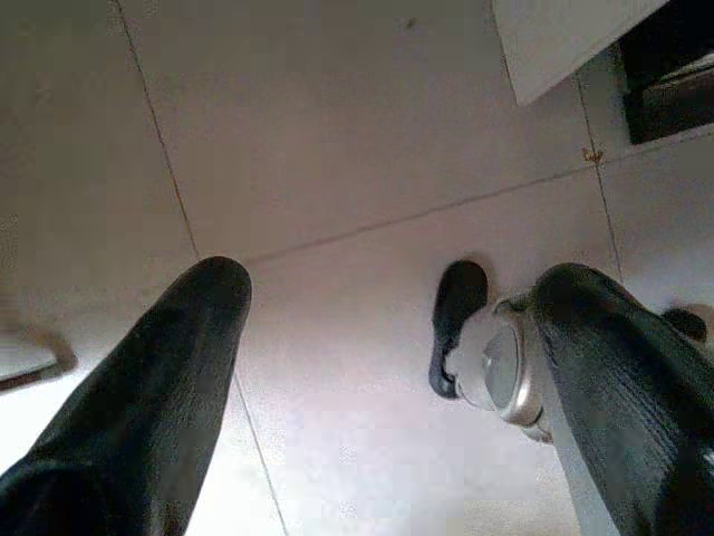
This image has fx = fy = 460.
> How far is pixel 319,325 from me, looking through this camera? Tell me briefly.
Judging by eye, pixel 319,325 is 62.0cm from the camera.
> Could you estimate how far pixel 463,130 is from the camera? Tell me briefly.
Pixel 463,130 lies at roughly 59.1cm from the camera.
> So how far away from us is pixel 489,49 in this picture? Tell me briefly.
In camera coordinates, pixel 489,49 has a depth of 57.8cm.
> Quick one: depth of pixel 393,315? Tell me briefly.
In this image, the depth of pixel 393,315 is roughly 61.7cm.
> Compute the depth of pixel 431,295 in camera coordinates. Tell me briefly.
The distance from the camera to pixel 431,295 is 61.7cm.
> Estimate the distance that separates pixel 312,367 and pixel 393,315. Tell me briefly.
The straight-line distance between pixel 312,367 and pixel 393,315 is 13.3cm.
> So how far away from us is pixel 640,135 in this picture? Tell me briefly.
The camera depth at pixel 640,135 is 60.7cm.
